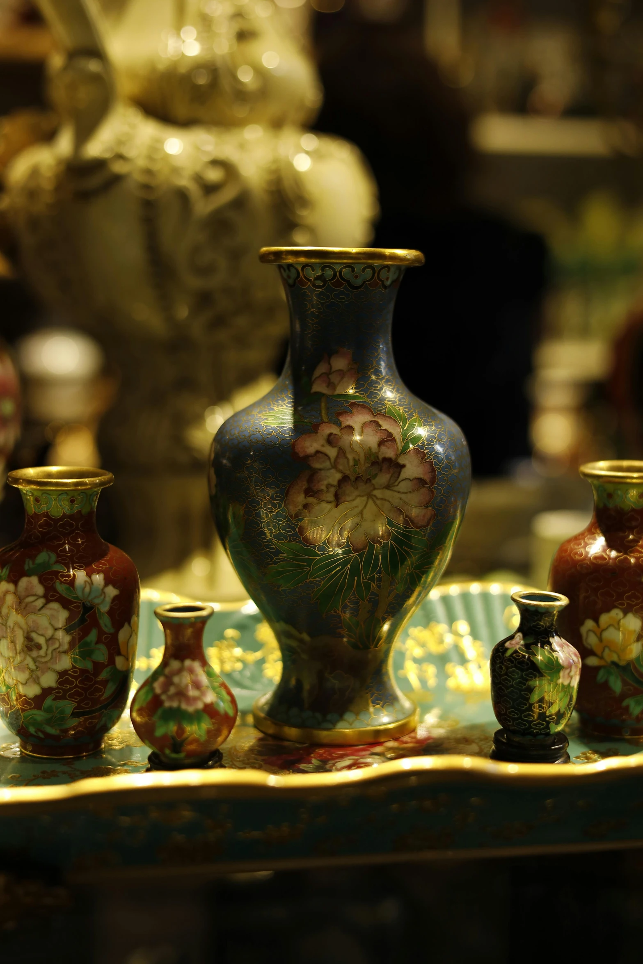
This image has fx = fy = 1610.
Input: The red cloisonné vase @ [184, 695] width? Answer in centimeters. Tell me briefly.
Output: About 3.9 cm, judging by the image.
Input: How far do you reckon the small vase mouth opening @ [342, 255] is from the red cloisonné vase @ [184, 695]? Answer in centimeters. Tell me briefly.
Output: Close to 18.6 cm.
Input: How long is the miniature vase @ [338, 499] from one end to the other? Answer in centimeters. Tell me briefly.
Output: It's about 20.1 cm long.
